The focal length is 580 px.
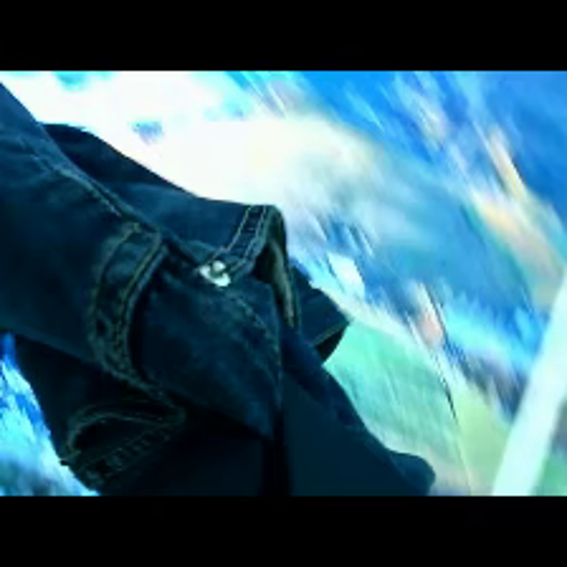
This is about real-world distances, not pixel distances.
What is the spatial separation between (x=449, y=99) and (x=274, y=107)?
157 mm

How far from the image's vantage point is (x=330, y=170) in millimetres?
475

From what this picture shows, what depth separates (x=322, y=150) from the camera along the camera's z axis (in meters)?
0.474

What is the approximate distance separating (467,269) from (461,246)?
0.020m

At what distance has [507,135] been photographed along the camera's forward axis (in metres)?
0.510

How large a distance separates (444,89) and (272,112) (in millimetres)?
156

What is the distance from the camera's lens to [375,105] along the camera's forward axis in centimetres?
48.7

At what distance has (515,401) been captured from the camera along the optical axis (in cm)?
50.5

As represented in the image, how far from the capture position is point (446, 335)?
19.39 inches

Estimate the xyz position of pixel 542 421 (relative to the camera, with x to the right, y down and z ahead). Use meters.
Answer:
(0.259, 0.094, 0.510)

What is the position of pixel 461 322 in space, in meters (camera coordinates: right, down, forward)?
(0.183, 0.007, 0.496)

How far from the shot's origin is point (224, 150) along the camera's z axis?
458 millimetres

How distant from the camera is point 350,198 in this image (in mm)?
478

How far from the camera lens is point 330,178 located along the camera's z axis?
0.474 meters

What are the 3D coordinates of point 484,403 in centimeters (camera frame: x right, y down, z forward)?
(20.4, 7.7, 49.8)

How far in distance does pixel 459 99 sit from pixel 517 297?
179 millimetres

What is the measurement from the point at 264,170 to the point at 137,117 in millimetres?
106

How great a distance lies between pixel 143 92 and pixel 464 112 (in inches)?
10.78
